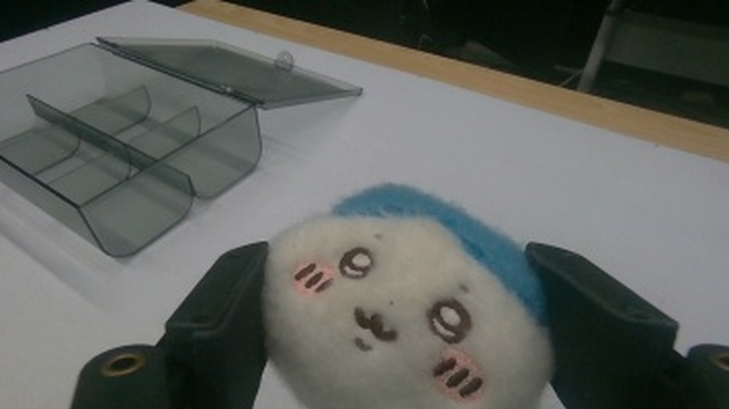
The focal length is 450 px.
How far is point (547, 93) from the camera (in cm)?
42.6
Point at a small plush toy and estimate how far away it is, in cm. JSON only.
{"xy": [410, 344], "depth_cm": 7.1}
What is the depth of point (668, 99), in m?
1.804
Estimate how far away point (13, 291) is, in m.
0.232
